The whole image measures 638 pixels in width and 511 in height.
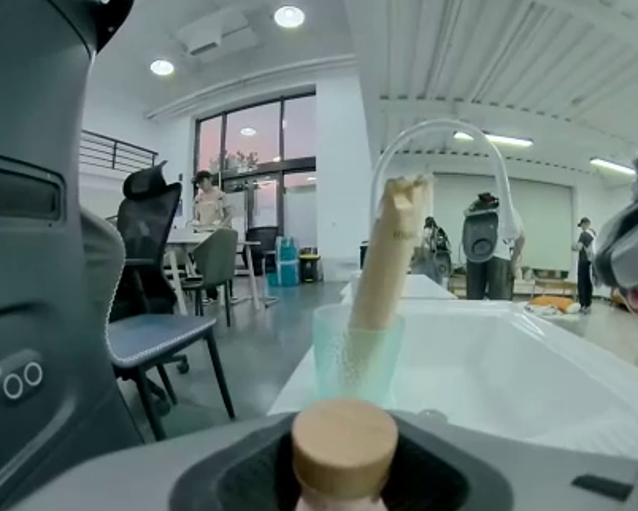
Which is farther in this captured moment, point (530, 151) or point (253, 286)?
point (530, 151)

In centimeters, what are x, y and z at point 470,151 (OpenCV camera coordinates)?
(284.1, -209.9, 402.7)

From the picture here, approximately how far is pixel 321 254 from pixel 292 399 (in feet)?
15.28

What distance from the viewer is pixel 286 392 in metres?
0.18

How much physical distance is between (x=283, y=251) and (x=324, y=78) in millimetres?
3651

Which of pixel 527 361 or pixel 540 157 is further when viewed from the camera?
pixel 540 157

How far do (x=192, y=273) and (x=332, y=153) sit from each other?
3.81 m

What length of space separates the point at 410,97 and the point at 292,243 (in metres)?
2.96

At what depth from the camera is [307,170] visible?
5134mm

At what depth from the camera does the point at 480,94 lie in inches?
101.51

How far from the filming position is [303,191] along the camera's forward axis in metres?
5.17

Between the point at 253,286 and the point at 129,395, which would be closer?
the point at 129,395

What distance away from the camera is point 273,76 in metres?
4.58

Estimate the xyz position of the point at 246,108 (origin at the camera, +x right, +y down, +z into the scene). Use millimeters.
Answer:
(-1697, -3471, 5266)

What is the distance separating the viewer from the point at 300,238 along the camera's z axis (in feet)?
17.16

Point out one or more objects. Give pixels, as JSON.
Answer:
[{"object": "wooden cap", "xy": [345, 449]}]

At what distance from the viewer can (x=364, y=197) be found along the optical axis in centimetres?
457.6

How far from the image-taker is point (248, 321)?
2.10m
